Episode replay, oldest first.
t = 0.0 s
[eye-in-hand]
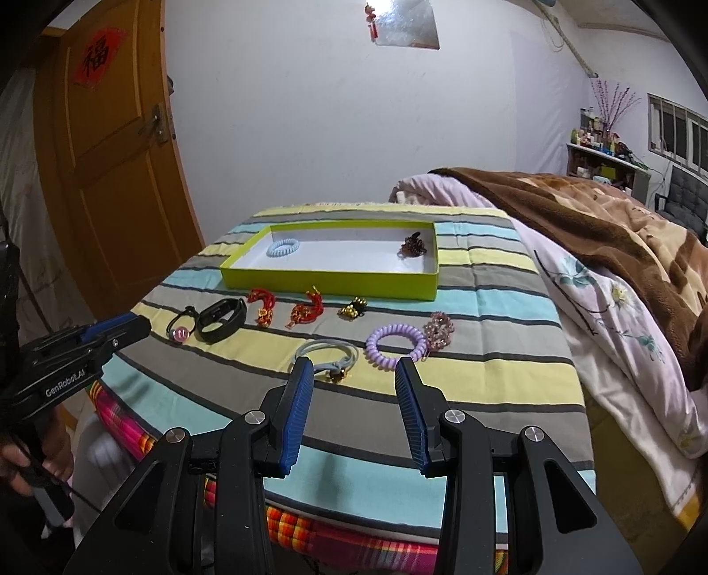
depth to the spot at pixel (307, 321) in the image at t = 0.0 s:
28 cm
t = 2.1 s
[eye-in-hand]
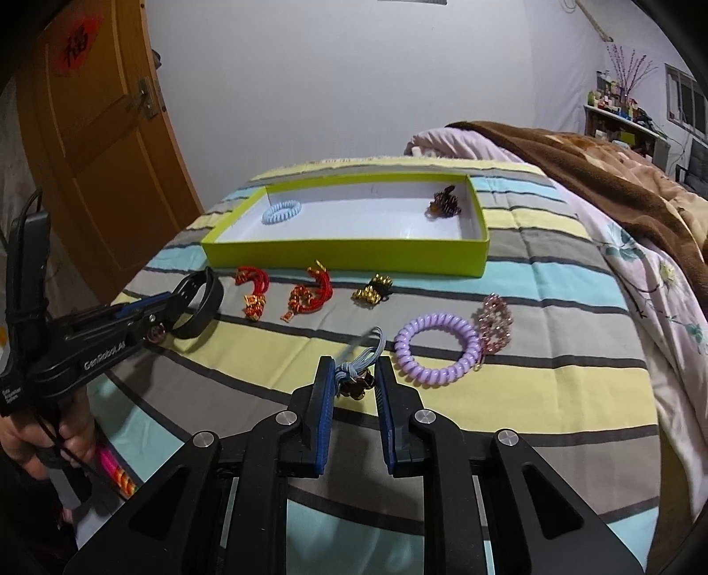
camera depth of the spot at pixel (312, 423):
7 cm
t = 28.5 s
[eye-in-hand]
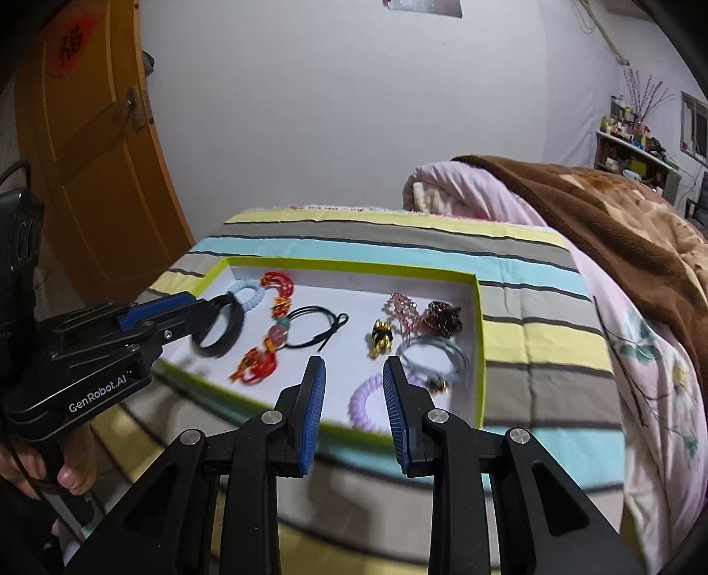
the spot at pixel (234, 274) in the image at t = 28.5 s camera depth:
31 cm
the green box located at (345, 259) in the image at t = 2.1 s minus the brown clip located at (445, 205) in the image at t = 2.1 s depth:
-4 cm
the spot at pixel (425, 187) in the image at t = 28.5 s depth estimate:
62 cm
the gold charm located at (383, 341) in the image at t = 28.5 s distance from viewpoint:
21 cm
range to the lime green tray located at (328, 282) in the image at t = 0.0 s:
30 cm
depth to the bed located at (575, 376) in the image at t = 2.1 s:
12 cm
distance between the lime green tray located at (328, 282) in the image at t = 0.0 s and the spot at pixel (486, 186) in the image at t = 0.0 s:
61 cm
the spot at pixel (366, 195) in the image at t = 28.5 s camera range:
132 cm
